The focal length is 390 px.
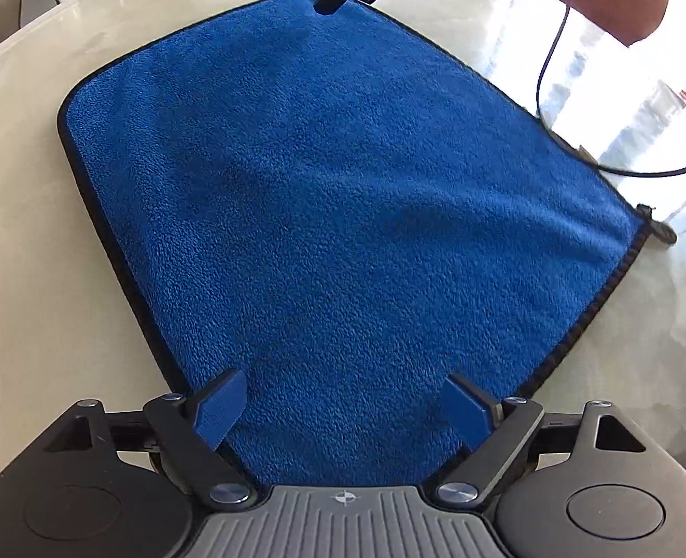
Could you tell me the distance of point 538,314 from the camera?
0.580 feet

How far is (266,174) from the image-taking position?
200mm

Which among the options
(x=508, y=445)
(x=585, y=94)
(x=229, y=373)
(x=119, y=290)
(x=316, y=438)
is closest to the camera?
(x=508, y=445)

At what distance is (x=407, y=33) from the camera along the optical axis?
0.912 feet

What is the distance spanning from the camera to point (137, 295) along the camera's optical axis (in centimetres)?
17.1

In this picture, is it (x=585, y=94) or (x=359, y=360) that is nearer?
(x=359, y=360)

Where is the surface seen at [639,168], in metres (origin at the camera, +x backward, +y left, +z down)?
(-0.244, -0.246, -0.094)

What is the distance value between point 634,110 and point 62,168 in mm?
504

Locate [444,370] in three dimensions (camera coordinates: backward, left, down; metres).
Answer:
(-0.163, -0.044, 0.040)

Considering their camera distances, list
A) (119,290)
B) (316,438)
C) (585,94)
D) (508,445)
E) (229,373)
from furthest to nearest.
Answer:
(585,94) > (119,290) > (316,438) > (229,373) > (508,445)

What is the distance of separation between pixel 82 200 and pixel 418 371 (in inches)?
8.53

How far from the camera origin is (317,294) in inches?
6.85

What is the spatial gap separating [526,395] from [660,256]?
6.50 inches

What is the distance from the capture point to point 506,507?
0.174 ft

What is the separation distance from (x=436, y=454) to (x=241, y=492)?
0.110m

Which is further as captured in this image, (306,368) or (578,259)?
(578,259)

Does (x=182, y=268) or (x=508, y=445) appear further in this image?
(x=182, y=268)

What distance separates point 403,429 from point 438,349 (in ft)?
0.128

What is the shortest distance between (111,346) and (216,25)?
0.278 metres

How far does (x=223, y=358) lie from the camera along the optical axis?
0.522 ft

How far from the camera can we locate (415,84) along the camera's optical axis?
244 millimetres

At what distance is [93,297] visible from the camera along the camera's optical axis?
173mm

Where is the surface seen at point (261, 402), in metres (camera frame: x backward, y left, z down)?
(-0.153, 0.034, 0.051)
